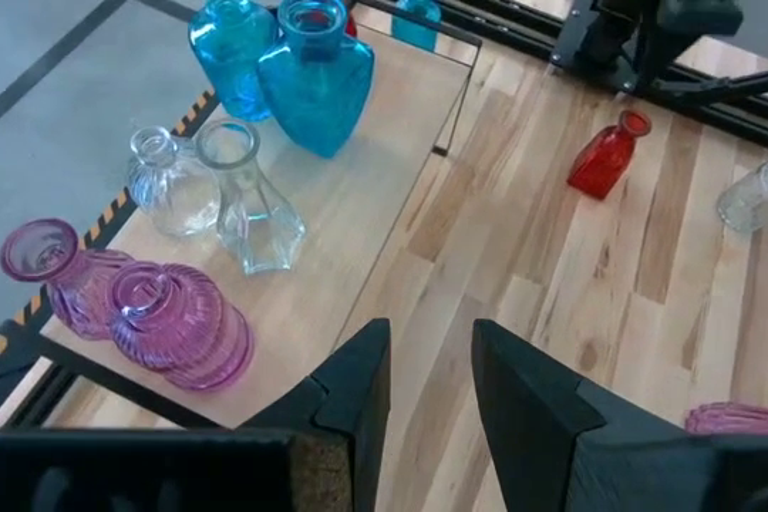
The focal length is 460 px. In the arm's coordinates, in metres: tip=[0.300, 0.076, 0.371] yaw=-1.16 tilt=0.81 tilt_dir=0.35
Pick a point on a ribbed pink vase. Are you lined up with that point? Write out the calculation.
Ribbed pink vase: at (182, 334)
Going straight down, the gripper lands at: (384, 453)
Offset right in the picture ≈ -0.116 m
Offset up in the picture ≈ 0.042 m
Picture right, in the arm's axes = (cos(yaw), sin(yaw)) = (cos(-1.16), sin(-1.16)) = (0.399, -0.917)
Picture up, in the arm's axes = (-sin(yaw), cos(yaw)) = (0.917, 0.399)
Move = offset right × picture right + offset up × picture up = -0.116 × (0.399, -0.917) + 0.042 × (0.917, 0.399) = (-0.008, 0.123) m
Goal = tip + move = (0.300, 0.076) + (-0.008, 0.123) = (0.292, 0.199) m
Distance to move = √((-0.008)² + 0.123²) = 0.123 m
Lined up (within 0.02 m)? 0.123 ≥ 0.02, so no
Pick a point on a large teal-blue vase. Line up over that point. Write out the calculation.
Large teal-blue vase: at (315, 70)
Going straight down, the gripper lands at: (384, 453)
Offset right in the picture ≈ -0.061 m
Offset up in the picture ≈ 0.238 m
Picture right, in the arm's axes = (cos(yaw), sin(yaw)) = (cos(-1.16), sin(-1.16)) = (0.399, -0.917)
Picture up, in the arm's axes = (-sin(yaw), cos(yaw)) = (0.917, 0.399)
Move = offset right × picture right + offset up × picture up = -0.061 × (0.399, -0.917) + 0.238 × (0.917, 0.399) = (0.194, 0.151) m
Goal = tip + move = (0.300, 0.076) + (0.194, 0.151) = (0.494, 0.227) m
Distance to move = √(0.194² + 0.151²) = 0.246 m
Already lined up (within 0.02 m)? 0.246 ≥ 0.02, so no
